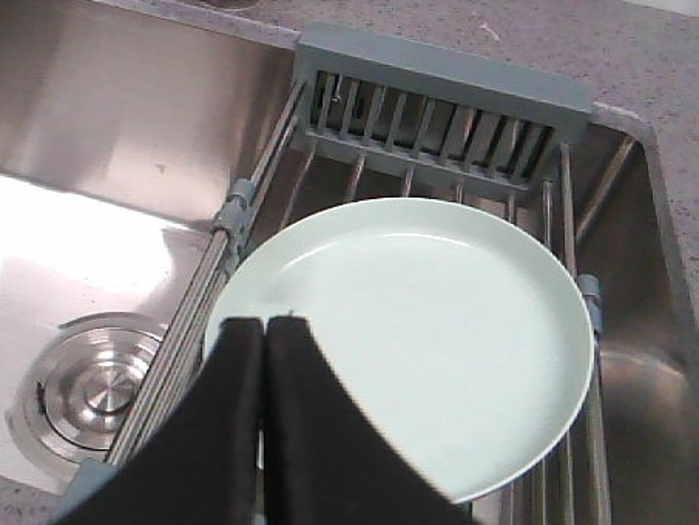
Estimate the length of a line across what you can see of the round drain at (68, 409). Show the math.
Real size ≈ 12.3 cm
Edge pixels: (40, 466), (116, 314)
Size in pixels = √((116 − 40)² + (466 − 314)²) = 170 px
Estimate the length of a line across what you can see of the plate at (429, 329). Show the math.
Real size ≈ 17.9 cm
Edge pixels: (277, 234), (573, 419)
Size in pixels = √((573 − 277)² + (419 − 234)²) = 349 px
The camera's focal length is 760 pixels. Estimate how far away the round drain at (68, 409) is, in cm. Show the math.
Depth = focal length × real size ÷ size in pixels = 760 × 12.3 ÷ 170 = 55.0 cm
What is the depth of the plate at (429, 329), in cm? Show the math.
Depth = focal length × real size ÷ size in pixels = 760 × 17.9 ÷ 349 = 39.0 cm
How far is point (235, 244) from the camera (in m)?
0.389
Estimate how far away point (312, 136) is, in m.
0.539
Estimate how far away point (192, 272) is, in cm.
61.8
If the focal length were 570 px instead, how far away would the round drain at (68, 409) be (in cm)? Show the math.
Depth = focal length × real size ÷ size in pixels = 570 × 12.3 ÷ 170 = 41.2 cm
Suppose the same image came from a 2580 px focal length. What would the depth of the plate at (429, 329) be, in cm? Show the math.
Depth = focal length × real size ÷ size in pixels = 2580 × 17.9 ÷ 349 = 132.3 cm
